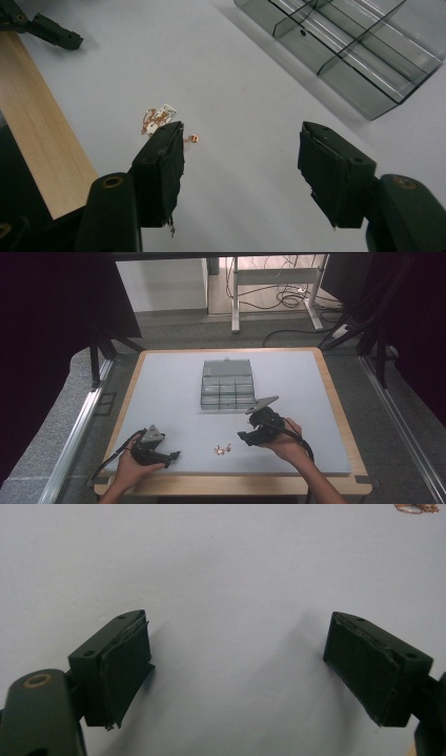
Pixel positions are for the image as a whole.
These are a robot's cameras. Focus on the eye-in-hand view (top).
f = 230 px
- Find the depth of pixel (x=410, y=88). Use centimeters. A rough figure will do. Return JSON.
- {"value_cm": 21}
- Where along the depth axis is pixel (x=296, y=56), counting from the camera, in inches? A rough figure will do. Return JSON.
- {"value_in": 9}
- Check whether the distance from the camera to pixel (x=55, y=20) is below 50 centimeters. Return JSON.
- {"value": true}
